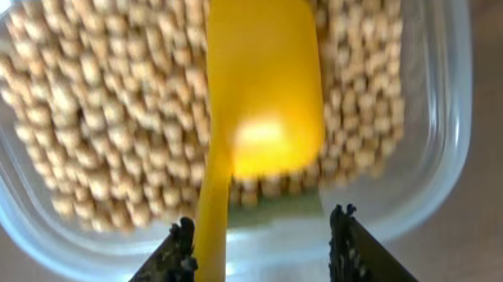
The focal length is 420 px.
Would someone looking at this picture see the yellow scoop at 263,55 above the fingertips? Yes.
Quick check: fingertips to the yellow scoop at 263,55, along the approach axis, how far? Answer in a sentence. The gripper's remaining advance to be level with the yellow scoop at 263,55 is 0.047 m.
